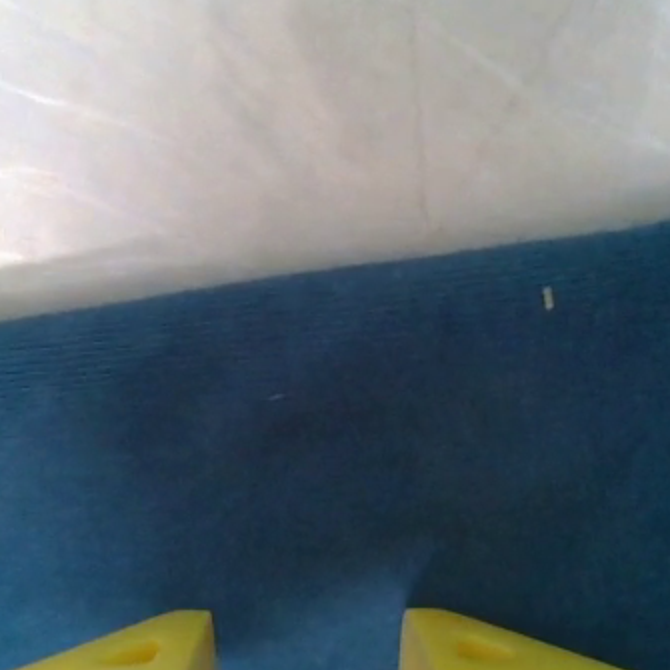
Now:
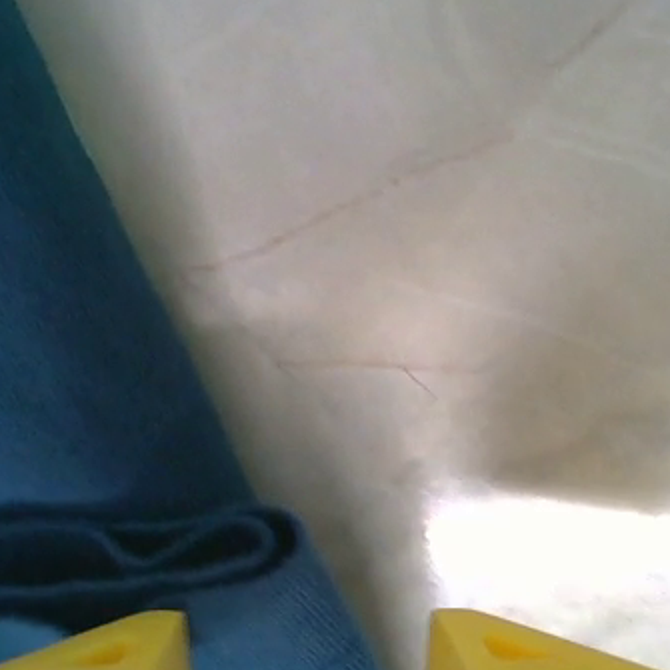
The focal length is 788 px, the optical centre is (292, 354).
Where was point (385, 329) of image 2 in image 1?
out of view
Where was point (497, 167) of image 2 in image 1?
out of view
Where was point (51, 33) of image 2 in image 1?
out of view
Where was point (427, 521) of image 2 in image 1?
out of view
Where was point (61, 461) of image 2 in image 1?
out of view
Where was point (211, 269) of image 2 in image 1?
out of view
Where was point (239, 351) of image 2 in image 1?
out of view
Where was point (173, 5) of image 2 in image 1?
out of view
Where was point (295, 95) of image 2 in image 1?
out of view
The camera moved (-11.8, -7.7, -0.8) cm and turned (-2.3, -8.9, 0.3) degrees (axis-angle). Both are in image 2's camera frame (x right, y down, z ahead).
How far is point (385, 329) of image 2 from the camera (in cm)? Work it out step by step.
In image 1: out of view, so can't triangulate
Estimated depth ≈ 9.8 cm
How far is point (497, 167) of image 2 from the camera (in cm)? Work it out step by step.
In image 1: out of view, so can't triangulate
Estimated depth ≈ 8.5 cm
